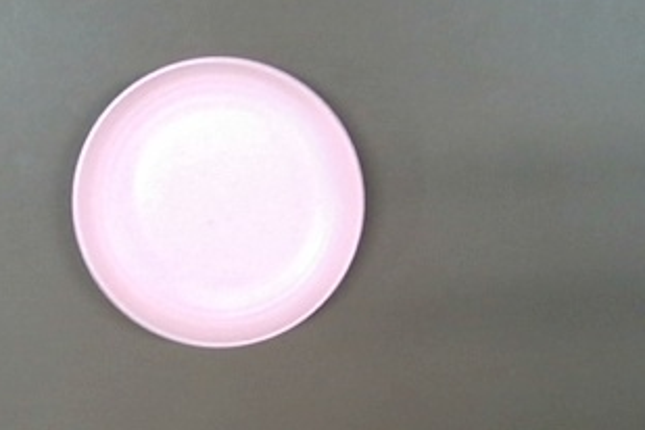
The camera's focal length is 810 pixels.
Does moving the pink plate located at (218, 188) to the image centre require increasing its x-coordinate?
yes
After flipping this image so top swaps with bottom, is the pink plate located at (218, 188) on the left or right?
left
